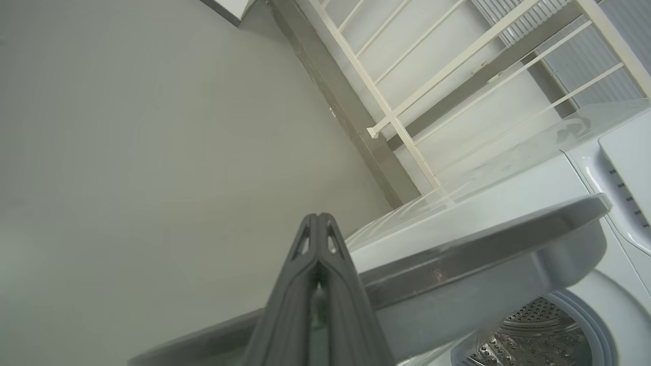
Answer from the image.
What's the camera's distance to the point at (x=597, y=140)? 0.256 metres
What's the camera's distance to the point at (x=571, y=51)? 0.556 metres
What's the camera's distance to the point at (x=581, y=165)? 0.266 metres
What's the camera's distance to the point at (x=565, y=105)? 0.591 metres
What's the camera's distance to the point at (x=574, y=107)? 0.581 metres
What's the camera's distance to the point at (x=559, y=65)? 0.576 metres
